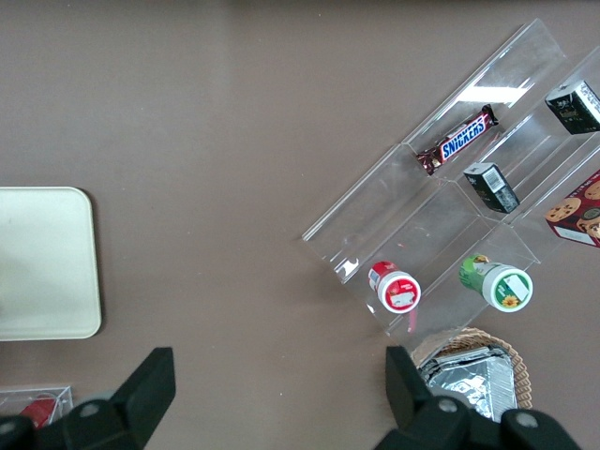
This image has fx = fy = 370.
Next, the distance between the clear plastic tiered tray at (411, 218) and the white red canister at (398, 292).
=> 21.4 centimetres
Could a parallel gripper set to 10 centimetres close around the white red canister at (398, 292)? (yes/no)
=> yes
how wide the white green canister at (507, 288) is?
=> 4.6 centimetres
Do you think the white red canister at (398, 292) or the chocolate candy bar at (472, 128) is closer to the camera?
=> the white red canister
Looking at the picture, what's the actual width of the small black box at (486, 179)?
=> 3.9 centimetres
